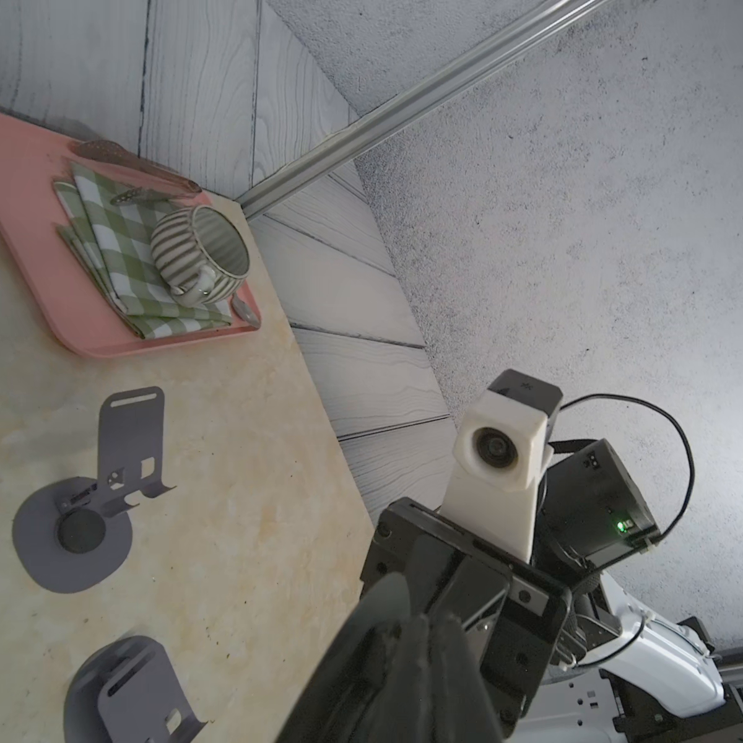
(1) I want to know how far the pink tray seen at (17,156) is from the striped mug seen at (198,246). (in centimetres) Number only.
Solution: 15.3
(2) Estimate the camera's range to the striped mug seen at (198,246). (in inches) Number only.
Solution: 18.0
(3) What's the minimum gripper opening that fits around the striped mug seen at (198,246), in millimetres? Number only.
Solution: 108
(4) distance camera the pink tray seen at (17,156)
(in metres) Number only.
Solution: 0.376
